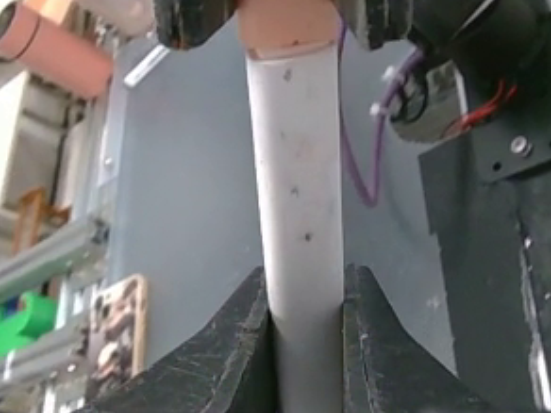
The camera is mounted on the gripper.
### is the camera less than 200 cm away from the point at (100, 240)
Yes.

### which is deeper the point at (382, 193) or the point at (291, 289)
point at (382, 193)

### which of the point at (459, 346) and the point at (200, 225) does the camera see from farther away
point at (200, 225)

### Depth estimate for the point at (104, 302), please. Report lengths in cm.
72.5

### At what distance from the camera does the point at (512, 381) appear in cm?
41.5

